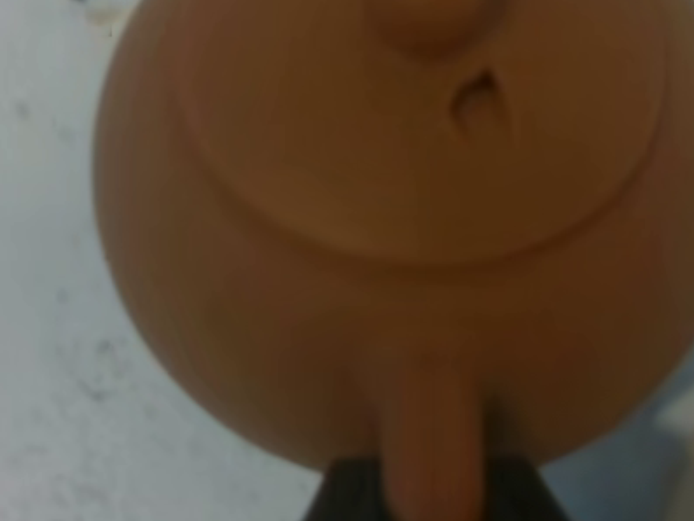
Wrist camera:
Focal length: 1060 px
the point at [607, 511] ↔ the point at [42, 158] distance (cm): 13.1
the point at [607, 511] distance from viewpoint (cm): 18.6
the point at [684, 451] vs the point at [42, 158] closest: point at [684, 451]
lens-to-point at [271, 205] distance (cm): 11.9
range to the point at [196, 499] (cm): 19.5
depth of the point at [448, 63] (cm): 12.4
